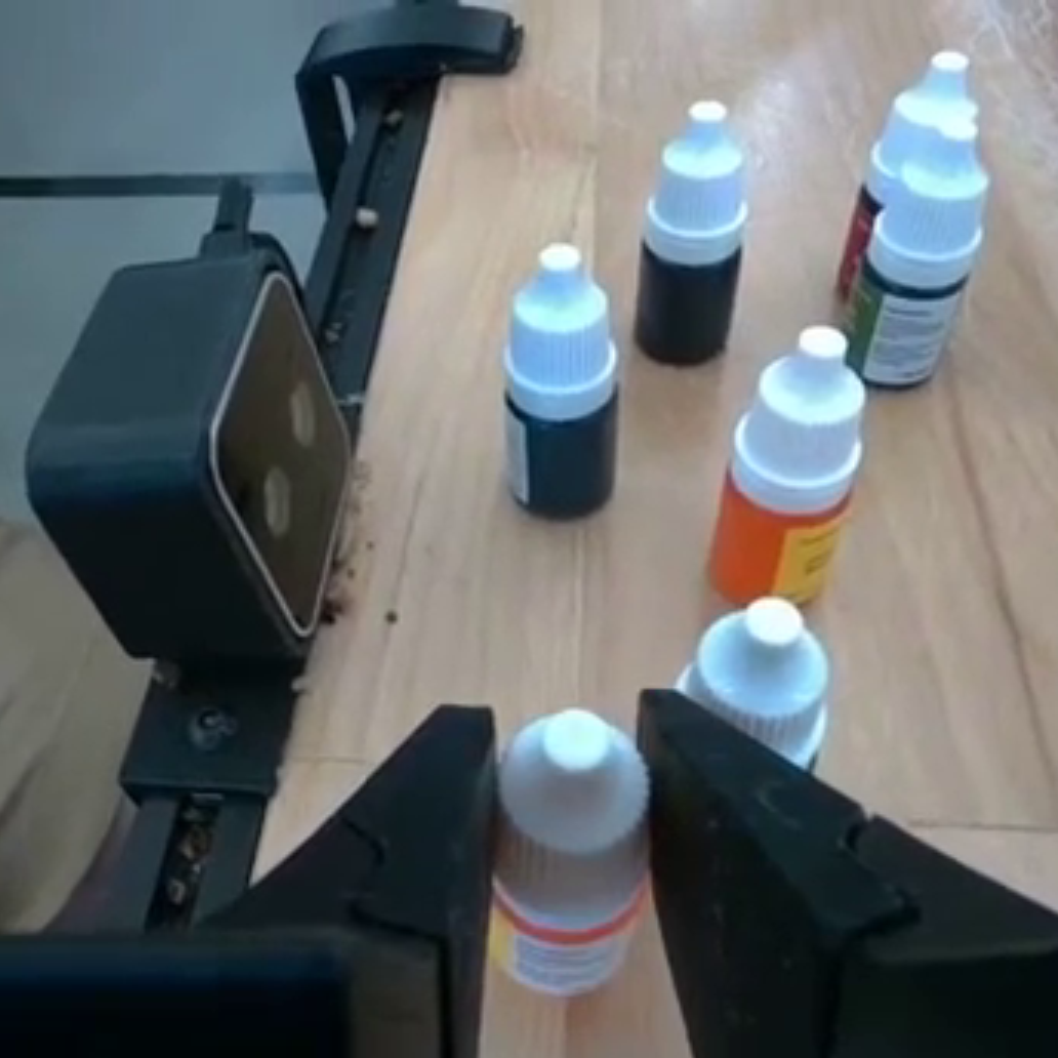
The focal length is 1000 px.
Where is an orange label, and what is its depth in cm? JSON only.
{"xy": [776, 548], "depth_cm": 15.0}
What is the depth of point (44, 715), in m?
0.422
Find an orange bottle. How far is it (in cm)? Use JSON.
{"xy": [795, 444], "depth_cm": 13.5}
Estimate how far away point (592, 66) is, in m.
0.279
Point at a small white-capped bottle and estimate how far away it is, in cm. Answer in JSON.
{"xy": [755, 678], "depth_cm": 10.6}
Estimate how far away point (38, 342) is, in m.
1.600
